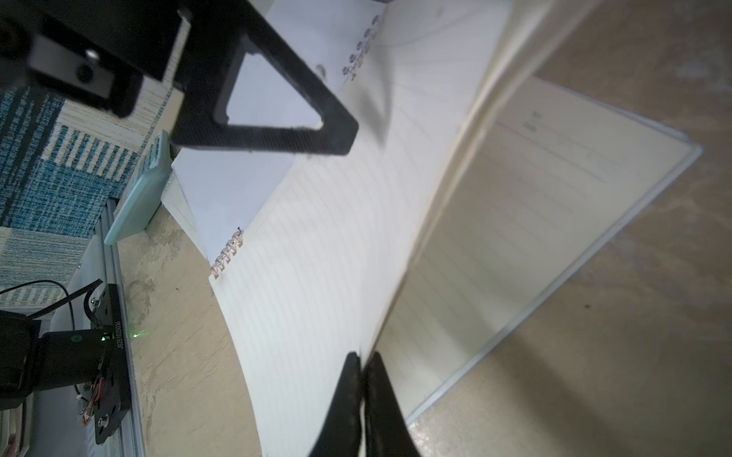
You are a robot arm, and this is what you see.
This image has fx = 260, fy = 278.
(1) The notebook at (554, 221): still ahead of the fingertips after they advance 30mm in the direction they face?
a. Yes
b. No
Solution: a. Yes
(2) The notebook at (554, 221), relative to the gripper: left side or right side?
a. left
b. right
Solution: b. right
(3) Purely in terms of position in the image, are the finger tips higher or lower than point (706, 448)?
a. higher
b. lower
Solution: a. higher
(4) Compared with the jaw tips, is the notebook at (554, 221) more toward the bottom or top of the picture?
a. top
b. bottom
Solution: a. top
